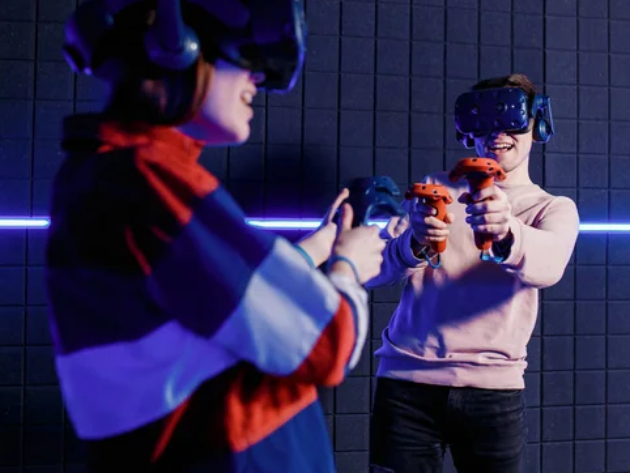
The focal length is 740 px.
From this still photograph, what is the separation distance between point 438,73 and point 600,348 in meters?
1.31

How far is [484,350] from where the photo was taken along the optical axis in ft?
6.03

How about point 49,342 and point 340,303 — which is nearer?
point 340,303

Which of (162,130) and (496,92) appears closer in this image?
(162,130)

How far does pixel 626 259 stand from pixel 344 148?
129 centimetres

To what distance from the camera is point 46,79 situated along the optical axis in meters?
2.73

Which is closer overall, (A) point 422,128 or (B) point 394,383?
(B) point 394,383

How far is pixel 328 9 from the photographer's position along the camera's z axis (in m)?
2.87

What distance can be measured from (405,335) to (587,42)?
181cm

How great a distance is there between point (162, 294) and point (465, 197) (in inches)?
39.0

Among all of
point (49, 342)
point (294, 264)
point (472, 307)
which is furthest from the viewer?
point (49, 342)

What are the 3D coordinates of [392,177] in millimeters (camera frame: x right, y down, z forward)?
(305, -233, 2882)

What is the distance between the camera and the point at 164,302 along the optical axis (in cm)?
84

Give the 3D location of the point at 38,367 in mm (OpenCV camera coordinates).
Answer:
(-995, 473, 2681)

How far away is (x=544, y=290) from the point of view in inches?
118

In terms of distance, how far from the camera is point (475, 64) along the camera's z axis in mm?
2958

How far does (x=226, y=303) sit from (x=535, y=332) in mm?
2382

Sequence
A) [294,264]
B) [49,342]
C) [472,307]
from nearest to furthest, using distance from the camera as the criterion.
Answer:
1. [294,264]
2. [472,307]
3. [49,342]

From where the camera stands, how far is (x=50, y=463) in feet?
8.80

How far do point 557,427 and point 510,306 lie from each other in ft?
4.52

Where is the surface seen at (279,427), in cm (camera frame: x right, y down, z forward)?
(-5, 24, 93)

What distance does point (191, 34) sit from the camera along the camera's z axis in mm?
895

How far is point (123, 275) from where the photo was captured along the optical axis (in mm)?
853
